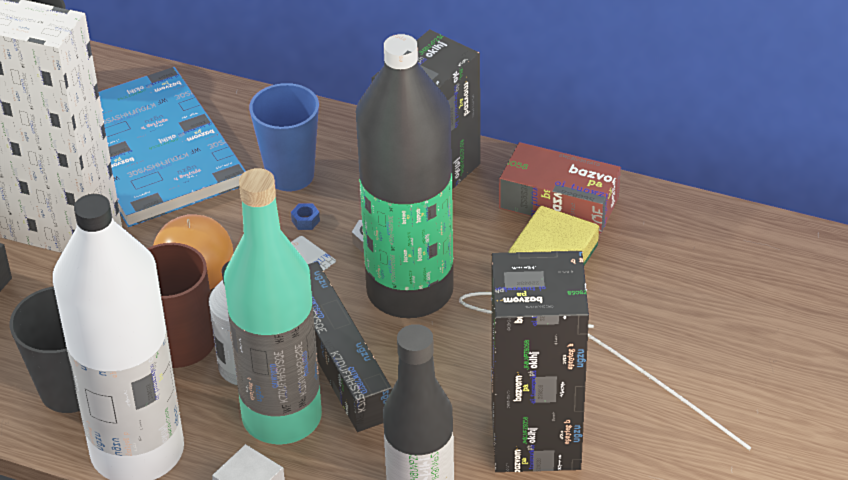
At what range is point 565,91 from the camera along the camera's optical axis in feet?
7.86

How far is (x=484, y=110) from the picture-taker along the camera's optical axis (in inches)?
97.04

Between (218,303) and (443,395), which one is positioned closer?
(443,395)

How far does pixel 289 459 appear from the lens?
6.254ft

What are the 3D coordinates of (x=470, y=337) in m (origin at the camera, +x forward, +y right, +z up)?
(2.011, 0.046, -0.096)

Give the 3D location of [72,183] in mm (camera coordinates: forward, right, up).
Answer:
(2026, -347, 56)

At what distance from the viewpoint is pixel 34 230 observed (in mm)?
2098

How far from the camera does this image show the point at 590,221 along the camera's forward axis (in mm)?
2103

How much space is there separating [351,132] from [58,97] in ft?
1.28

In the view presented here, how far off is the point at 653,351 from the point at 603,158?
49.6 centimetres

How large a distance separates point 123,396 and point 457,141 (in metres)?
0.50

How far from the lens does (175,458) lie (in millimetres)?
1900

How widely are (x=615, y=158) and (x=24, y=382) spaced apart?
31.44 inches

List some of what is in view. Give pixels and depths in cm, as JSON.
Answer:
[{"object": "bottle", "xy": [418, 414], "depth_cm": 173.2}, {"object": "box", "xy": [538, 360], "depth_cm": 178.3}]

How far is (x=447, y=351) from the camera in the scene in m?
2.00

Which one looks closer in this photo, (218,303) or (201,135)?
(218,303)

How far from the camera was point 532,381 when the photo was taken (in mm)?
1802

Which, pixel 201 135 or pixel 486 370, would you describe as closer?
pixel 486 370
